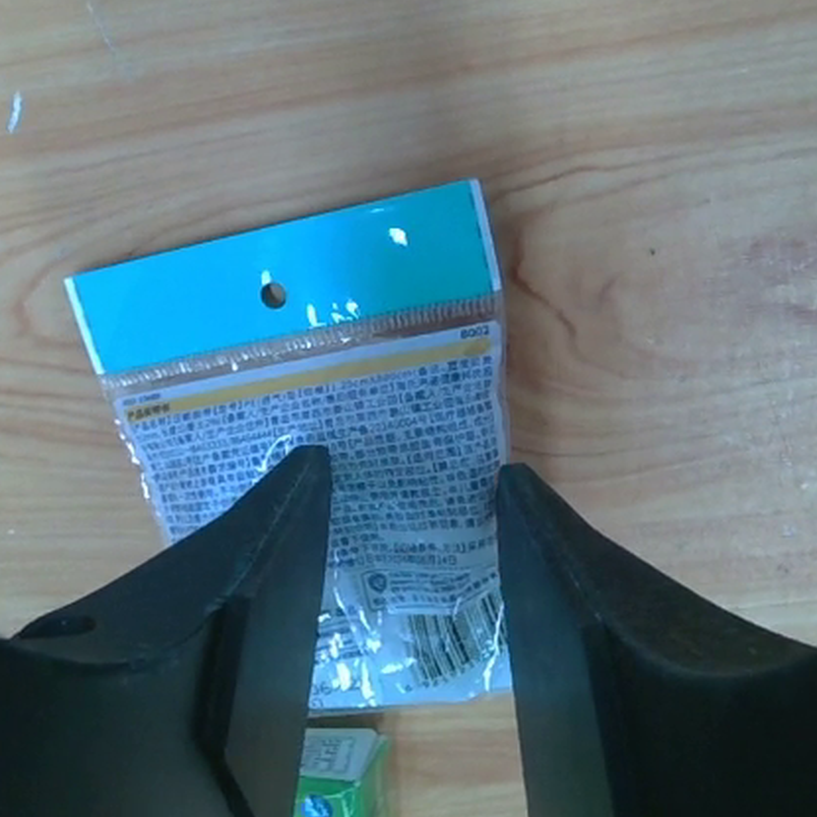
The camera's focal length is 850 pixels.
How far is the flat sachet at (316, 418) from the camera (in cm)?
15.8
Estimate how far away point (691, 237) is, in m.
0.144
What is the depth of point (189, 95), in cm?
14.9
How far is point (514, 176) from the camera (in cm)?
14.5
